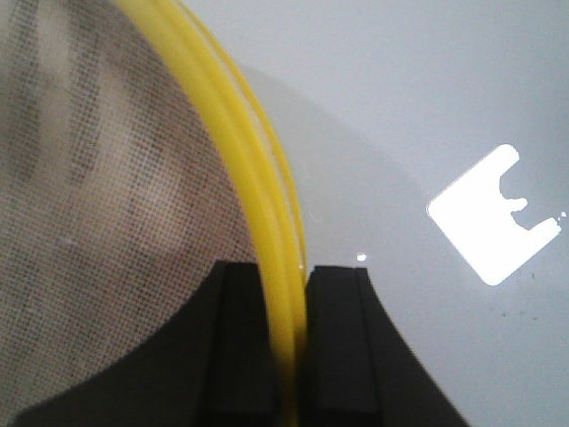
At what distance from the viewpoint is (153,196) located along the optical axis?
0.147 meters

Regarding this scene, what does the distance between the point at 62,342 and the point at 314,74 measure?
151 mm

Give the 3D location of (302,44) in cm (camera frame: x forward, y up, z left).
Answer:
(22.8, 7.9, -0.8)

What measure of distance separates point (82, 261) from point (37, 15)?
0.073 m

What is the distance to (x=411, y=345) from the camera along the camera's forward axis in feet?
0.786

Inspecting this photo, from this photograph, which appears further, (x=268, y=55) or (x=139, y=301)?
(x=268, y=55)

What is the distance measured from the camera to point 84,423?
0.209ft

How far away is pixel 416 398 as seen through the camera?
7.6 centimetres

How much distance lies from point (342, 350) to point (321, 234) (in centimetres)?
15.0

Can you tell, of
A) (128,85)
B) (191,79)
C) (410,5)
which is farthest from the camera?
(410,5)

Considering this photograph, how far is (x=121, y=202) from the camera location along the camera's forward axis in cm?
14.9

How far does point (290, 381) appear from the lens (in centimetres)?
9.0

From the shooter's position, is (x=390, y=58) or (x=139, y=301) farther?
(x=390, y=58)

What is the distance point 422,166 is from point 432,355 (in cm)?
9.0

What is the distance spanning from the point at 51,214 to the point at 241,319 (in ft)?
0.301

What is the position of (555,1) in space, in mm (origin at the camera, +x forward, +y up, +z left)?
(229, 100, -127)

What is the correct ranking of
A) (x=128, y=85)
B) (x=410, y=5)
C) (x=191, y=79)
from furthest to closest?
(x=410, y=5)
(x=128, y=85)
(x=191, y=79)

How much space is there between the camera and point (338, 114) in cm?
23.1

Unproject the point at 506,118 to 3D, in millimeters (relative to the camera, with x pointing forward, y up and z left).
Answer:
(233, 45, -105)

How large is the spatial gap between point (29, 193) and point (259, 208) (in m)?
0.101

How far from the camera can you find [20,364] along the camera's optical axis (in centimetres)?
16.6

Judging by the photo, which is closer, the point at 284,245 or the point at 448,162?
the point at 284,245

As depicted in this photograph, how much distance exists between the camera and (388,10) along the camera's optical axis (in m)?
0.228
